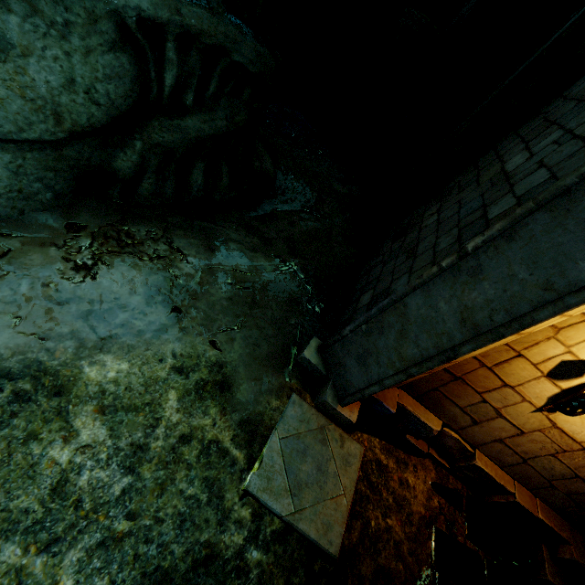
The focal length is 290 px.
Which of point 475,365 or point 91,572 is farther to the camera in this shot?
point 475,365

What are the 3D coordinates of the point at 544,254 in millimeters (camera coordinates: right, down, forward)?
(1791, -270, 2080)

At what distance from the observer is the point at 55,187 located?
3.21m

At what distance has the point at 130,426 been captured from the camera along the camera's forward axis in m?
2.52

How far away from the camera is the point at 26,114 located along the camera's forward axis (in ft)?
8.55

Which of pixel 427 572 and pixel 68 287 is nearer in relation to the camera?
pixel 68 287

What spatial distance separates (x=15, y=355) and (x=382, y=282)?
13.7ft

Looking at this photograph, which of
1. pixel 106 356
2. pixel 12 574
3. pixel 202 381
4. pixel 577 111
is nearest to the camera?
pixel 12 574

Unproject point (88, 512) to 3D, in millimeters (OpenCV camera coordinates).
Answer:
(-1490, 1603, 2133)

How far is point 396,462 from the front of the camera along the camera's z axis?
368 centimetres

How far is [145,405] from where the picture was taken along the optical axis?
2664mm

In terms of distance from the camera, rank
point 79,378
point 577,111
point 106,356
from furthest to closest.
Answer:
point 577,111
point 106,356
point 79,378

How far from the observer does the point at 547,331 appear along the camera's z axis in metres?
2.66

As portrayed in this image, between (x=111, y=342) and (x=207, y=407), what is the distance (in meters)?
1.12

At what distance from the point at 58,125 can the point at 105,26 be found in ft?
3.19

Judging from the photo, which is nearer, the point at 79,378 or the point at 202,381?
the point at 79,378

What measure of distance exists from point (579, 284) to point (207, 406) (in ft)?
10.3

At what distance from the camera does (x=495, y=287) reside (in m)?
2.30

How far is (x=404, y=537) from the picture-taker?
128 inches

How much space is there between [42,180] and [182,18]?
2141mm

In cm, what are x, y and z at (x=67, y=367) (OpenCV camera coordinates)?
(-195, 65, 253)

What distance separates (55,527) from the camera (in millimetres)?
2018

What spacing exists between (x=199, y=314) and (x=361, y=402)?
236 centimetres
